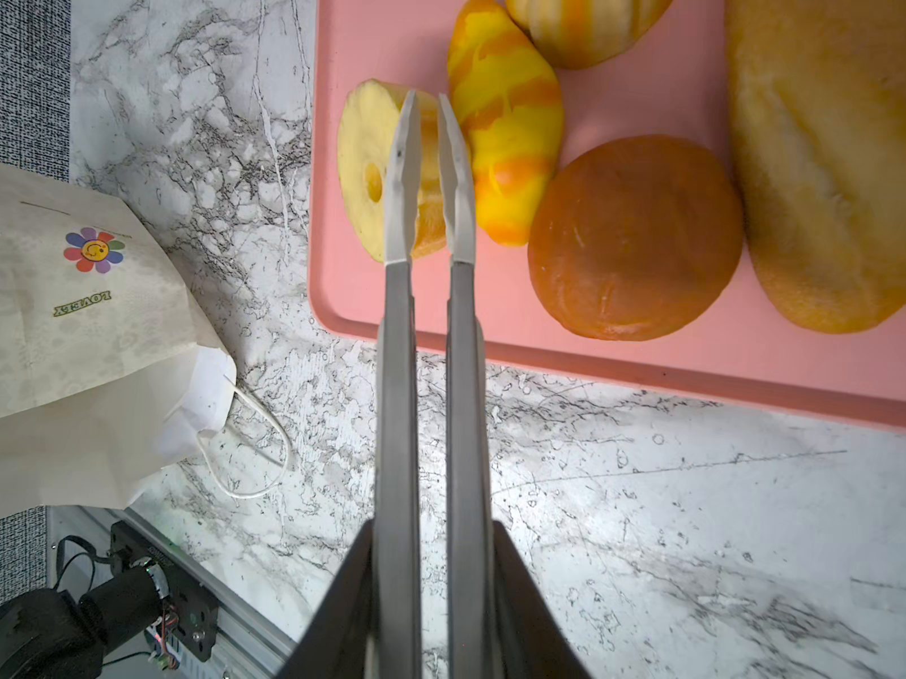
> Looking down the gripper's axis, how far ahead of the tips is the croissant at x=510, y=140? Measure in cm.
16 centimeters.
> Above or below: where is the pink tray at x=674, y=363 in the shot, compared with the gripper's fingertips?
Above.
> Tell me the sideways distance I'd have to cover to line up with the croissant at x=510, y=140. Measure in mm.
41 millimeters right.
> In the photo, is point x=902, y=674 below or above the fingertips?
Below.
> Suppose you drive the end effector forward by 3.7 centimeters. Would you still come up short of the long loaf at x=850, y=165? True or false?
True.
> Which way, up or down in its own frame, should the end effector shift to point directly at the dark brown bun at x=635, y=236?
Up.
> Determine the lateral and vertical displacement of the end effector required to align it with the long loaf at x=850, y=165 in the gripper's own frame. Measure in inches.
6 inches right, 3 inches up.
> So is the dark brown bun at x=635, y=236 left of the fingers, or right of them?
Right.
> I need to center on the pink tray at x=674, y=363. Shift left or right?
Right.
